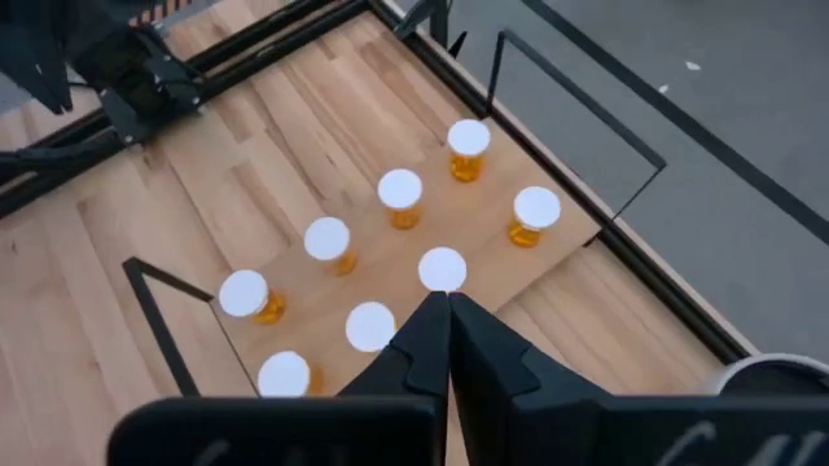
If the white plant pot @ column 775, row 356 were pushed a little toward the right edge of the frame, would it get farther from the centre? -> yes
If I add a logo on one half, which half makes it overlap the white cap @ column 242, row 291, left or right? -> left
